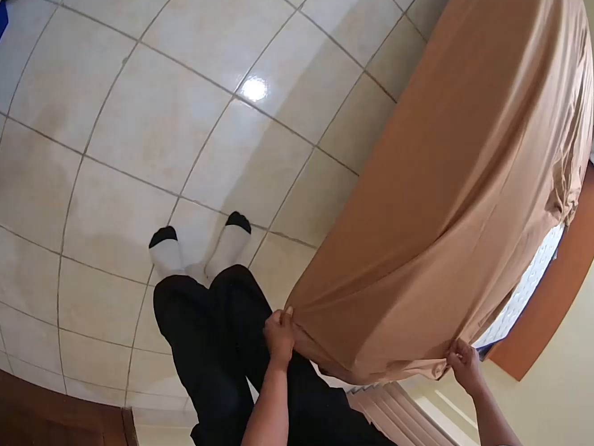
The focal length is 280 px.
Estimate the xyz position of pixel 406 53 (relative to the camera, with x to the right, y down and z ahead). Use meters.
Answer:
(0.372, -0.608, 0.789)

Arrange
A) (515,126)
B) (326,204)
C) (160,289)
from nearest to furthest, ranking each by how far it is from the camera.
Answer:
1. (515,126)
2. (160,289)
3. (326,204)

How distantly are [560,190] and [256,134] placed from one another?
1.078m

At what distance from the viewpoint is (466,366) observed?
0.382m

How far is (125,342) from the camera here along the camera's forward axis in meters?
0.771

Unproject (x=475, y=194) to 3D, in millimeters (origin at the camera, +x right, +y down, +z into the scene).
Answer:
(284, -46, 375)

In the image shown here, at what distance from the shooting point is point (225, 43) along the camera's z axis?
1.849 ft

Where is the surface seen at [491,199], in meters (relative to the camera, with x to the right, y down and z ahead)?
(0.326, -0.040, 0.380)

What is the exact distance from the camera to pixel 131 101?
0.560 m

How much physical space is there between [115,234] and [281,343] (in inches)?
21.50

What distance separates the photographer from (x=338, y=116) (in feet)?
2.596

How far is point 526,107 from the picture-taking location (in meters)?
0.338

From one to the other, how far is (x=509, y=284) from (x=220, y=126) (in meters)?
0.925

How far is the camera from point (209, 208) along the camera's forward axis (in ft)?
2.447

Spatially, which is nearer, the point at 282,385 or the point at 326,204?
the point at 282,385

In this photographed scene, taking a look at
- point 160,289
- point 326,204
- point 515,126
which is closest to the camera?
point 515,126

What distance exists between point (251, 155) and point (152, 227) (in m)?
0.340

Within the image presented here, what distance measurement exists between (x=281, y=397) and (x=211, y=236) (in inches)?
19.65

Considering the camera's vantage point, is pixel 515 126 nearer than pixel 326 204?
Yes

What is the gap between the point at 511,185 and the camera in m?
0.381

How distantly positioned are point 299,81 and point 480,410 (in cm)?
89.3

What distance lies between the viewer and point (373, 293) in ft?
1.408

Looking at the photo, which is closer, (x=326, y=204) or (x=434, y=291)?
(x=434, y=291)
